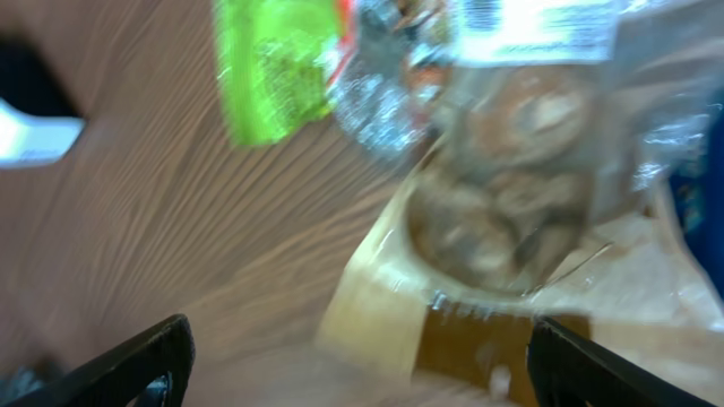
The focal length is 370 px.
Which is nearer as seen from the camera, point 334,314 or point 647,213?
point 647,213

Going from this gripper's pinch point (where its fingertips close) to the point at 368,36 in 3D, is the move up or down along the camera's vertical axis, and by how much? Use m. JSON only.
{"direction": "up", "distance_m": 0.112}

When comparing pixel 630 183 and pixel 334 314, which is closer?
pixel 630 183

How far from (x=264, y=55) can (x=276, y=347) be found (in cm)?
27.9

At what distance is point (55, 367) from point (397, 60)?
2.843 ft

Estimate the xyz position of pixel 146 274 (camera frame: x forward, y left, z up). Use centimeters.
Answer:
(42.1, 24.5, -8.4)

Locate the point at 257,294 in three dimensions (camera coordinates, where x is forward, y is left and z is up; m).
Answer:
(0.343, 0.095, -0.087)

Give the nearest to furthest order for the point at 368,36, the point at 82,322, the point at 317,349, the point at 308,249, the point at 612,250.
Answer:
the point at 368,36
the point at 612,250
the point at 308,249
the point at 317,349
the point at 82,322

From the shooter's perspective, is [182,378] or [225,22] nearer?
[182,378]

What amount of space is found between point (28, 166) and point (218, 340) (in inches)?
13.08

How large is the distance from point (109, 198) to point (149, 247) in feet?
0.23

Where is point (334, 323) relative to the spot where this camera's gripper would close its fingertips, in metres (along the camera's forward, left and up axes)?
(0.216, 0.020, -0.069)

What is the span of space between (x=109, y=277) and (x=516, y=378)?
1.581 ft

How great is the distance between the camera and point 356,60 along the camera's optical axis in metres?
0.18

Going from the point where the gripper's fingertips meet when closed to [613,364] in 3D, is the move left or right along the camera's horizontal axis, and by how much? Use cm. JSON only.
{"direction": "right", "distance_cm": 4.7}

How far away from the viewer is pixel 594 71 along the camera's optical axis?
169mm

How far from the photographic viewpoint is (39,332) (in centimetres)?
67.6

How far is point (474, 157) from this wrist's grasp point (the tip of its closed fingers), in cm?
13.8

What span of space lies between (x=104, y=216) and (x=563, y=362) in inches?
18.83

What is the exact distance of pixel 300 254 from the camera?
29.9 centimetres

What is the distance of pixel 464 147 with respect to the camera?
7.90 inches

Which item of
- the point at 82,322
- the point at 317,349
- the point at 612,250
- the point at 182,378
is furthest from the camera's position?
the point at 82,322

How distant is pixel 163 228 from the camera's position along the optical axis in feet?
1.22

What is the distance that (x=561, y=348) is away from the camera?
8.0 cm

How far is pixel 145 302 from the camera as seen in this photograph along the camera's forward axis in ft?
1.47

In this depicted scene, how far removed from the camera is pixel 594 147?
0.18m

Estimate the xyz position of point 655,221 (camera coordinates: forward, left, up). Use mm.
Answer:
(181, -148, -10)
